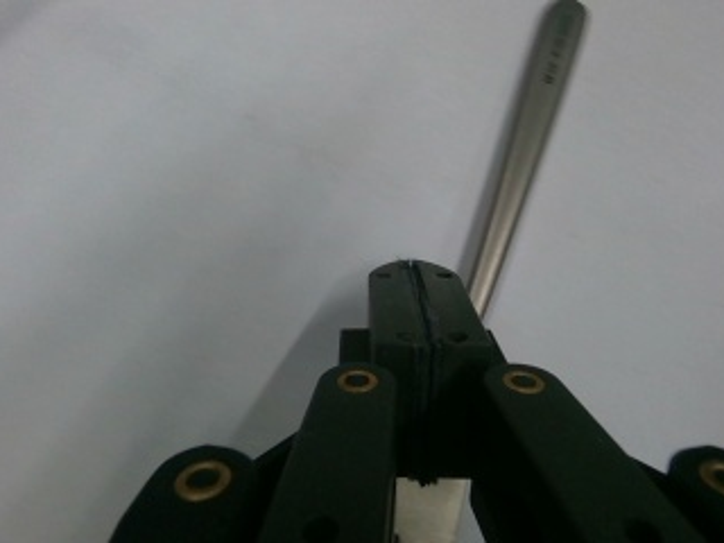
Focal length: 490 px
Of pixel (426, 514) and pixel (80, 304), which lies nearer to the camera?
Pixel (426, 514).
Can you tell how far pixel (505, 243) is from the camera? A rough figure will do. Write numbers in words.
One hundred twenty-three millimetres.
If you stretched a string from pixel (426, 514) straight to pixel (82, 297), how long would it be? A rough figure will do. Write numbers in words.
Eighty-seven millimetres.
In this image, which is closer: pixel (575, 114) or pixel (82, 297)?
Pixel (82, 297).
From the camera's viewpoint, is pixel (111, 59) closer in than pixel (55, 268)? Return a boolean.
False
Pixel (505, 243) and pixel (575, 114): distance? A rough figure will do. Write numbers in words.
Forty-seven millimetres.
